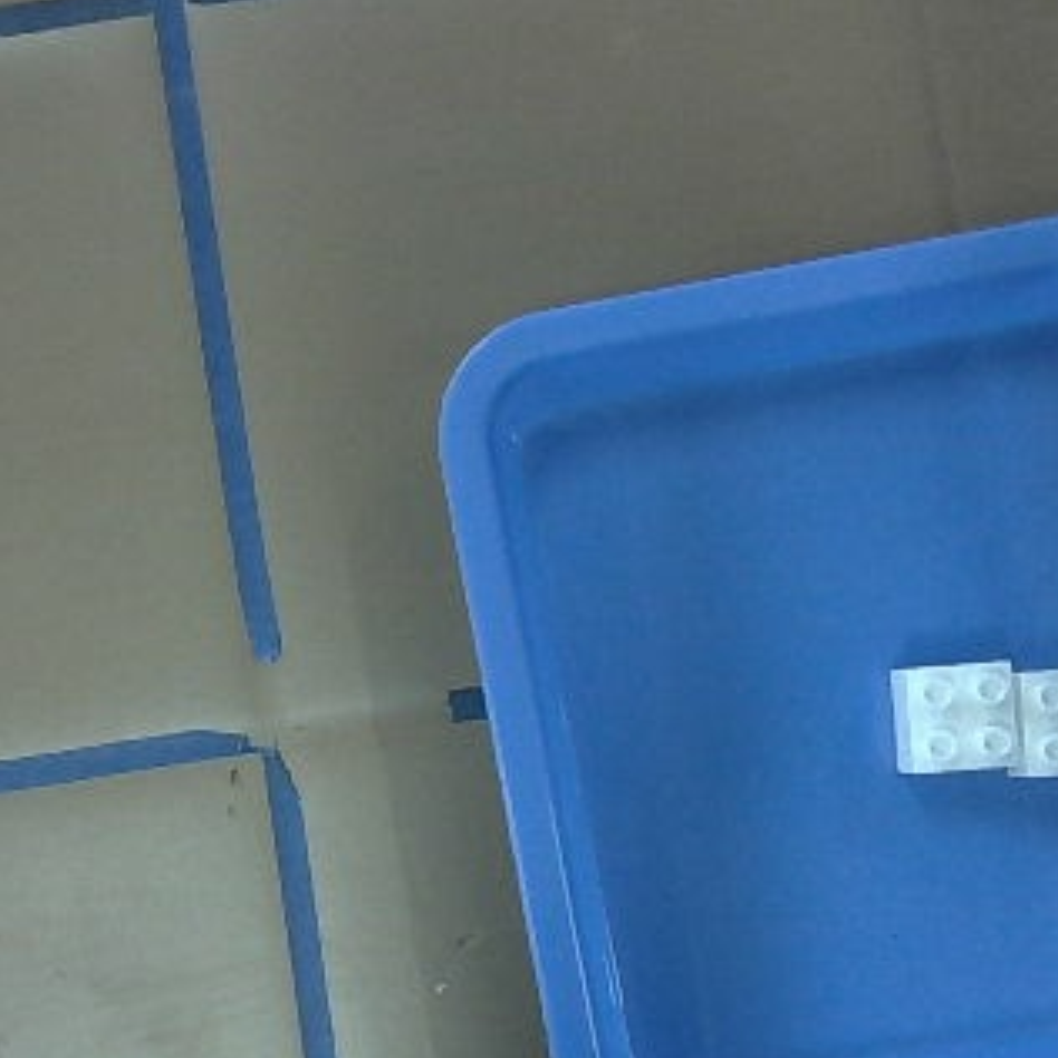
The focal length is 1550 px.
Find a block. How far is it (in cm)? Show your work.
Pixel: (955, 724)
Edge pixels: (897, 722), (1014, 713)
Apparent size = √((1014 − 897)² + (722 − 713)²) = 117 px
Actual size ≈ 3.5 cm
Depth = focal length × actual size ÷ apparent size = 1550 × 3.5 ÷ 117 = 46.4 cm
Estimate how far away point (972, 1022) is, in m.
0.486
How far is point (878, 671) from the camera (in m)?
0.489
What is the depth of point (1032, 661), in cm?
48.9
